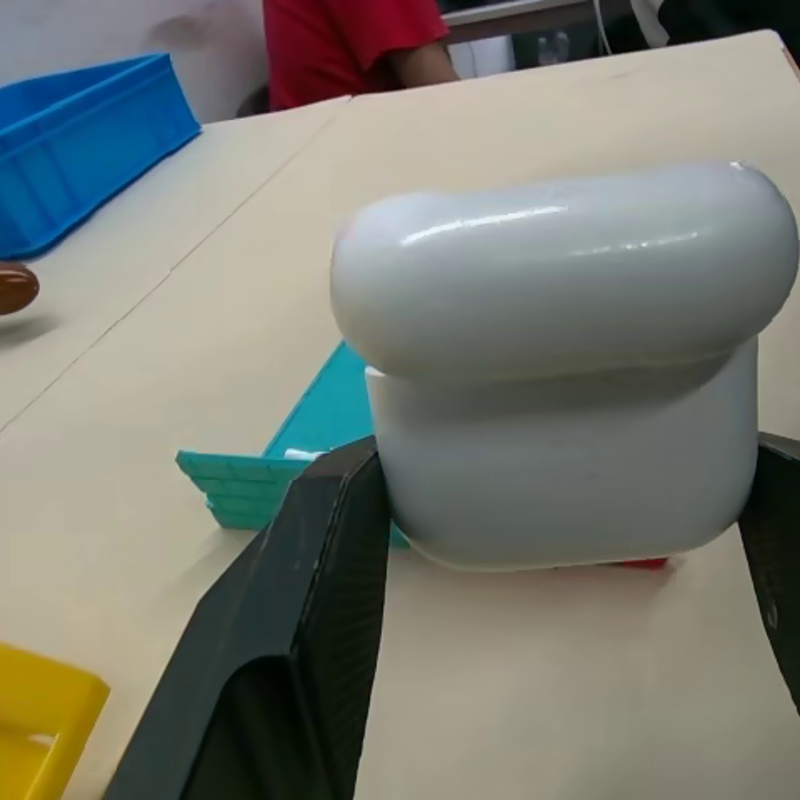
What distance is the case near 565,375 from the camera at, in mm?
Close to 77 millimeters.
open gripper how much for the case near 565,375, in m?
I'd estimate 0.048 meters.
